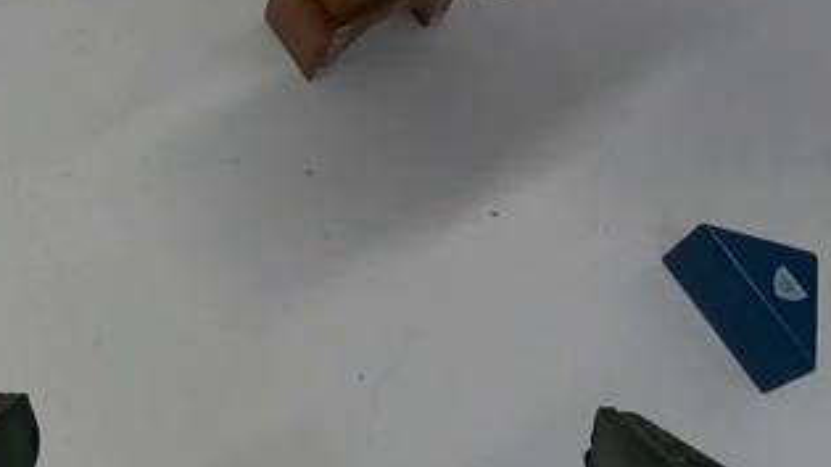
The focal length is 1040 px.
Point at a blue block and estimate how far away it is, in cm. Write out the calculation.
Location: (753, 288)
Edge pixels: (714, 228), (816, 362)
Size in pixels = sqrt((816 - 714)^2 + (362 - 228)^2) = 168 px
Actual size: about 5.2 cm
Depth = focal length * actual size / size in pixels = 1040 * 5.2 / 168 = 32.2 cm
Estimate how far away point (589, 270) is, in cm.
34.7
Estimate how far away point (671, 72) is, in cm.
38.4
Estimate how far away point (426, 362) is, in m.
0.324
